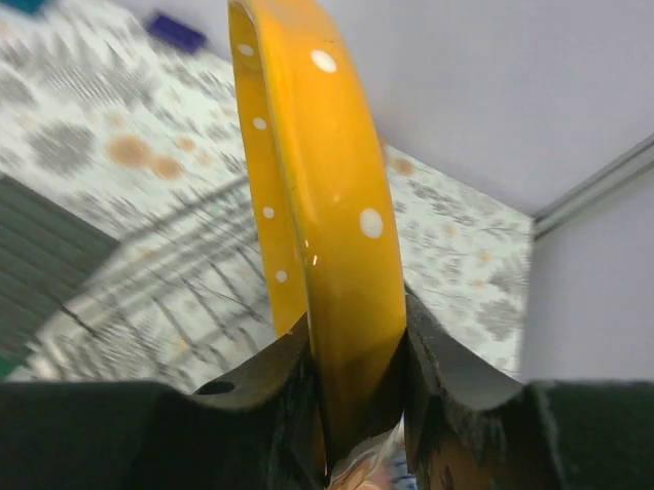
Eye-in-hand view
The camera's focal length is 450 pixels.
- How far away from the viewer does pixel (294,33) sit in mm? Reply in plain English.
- It's about 101 mm away.
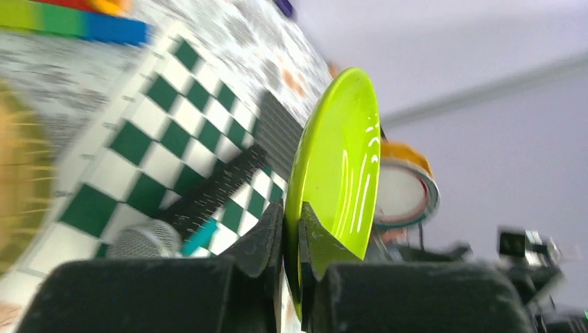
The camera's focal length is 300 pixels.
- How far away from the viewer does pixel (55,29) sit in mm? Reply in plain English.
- It's about 228 mm away.
